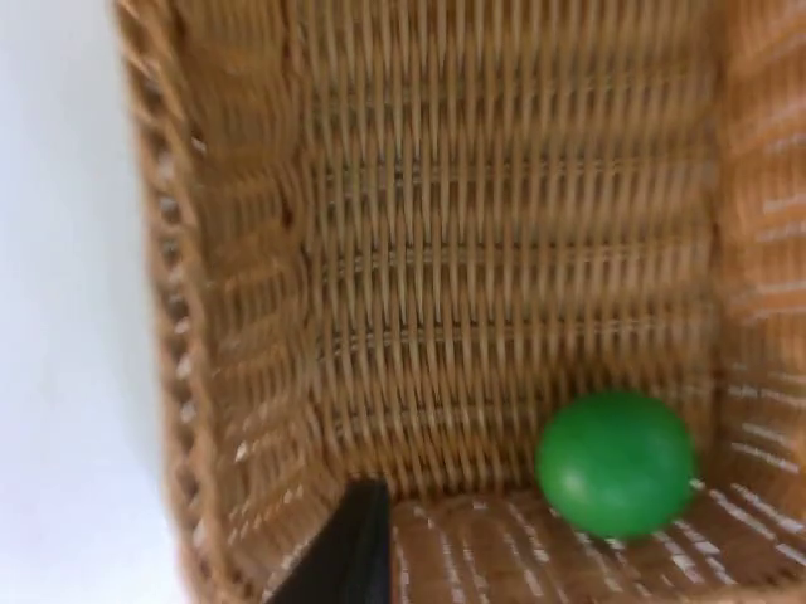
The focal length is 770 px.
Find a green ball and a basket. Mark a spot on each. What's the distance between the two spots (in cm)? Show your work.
Green ball: pixel (615, 463), depth: about 20.5 cm
Basket: pixel (190, 315), depth: about 19.7 cm
Offset in the image plane: about 11.7 cm
Depth offset = 20.5 - 19.7 = 0.8 cm
Total distance = sqrt(offset in the image plane^2 + depth offset^2) = sqrt(11.7^2 + 0.8^2) = 11.7 cm
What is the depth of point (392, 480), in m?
0.249
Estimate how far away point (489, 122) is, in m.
0.230
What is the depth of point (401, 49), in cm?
22.7
